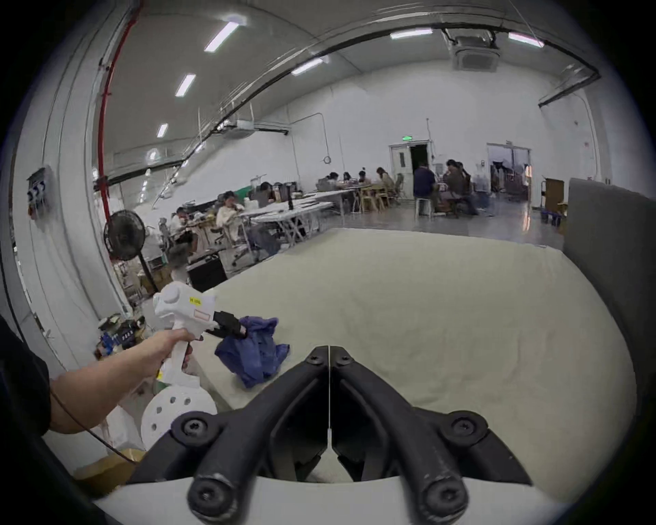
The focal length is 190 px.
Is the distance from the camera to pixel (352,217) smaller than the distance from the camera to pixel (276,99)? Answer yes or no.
yes
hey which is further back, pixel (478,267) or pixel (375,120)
pixel (375,120)
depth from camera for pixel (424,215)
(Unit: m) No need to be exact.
3.9 m
